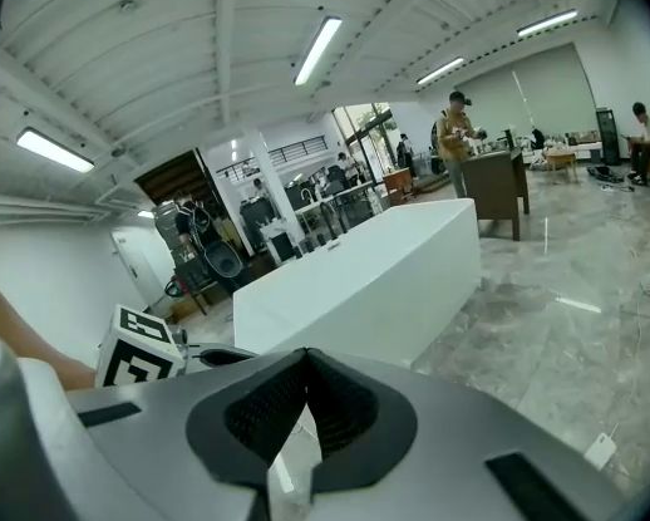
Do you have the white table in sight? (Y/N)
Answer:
Y.
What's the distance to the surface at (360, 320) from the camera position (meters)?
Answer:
About 0.66 m.
